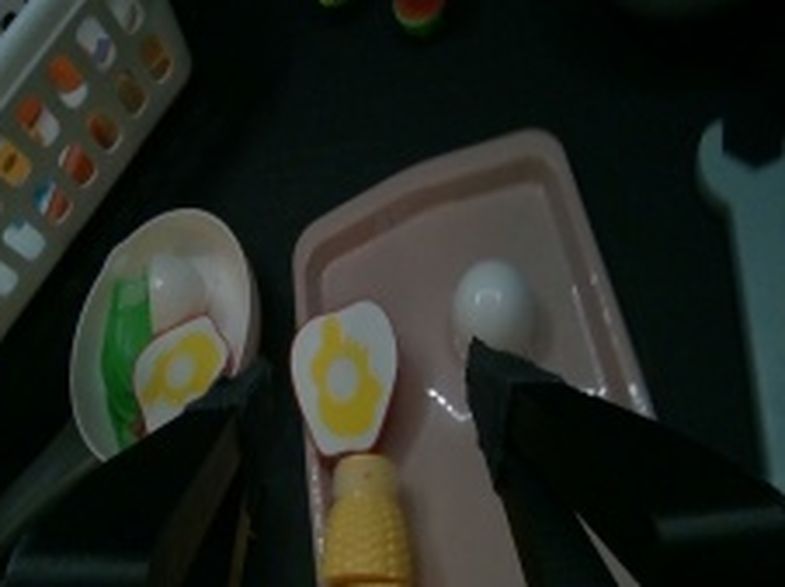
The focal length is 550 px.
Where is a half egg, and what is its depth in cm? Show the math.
Position in the image: (345, 376)
Endpoints: (298, 392), (396, 368)
Span in the image = sqrt((396 - 298)^2 + (392 - 368)^2) = 101 px
Physical span: about 4.9 cm
Distance = focal length * physical span / span in the image = 550 * 4.9 / 101 = 26.7 cm
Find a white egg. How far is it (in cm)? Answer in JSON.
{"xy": [501, 296], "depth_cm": 24.2}
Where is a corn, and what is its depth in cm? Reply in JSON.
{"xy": [369, 574], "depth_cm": 22.0}
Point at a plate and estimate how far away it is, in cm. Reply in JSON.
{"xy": [112, 279], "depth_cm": 33.3}
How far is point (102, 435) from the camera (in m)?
0.302
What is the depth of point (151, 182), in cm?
40.2
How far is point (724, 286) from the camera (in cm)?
23.2
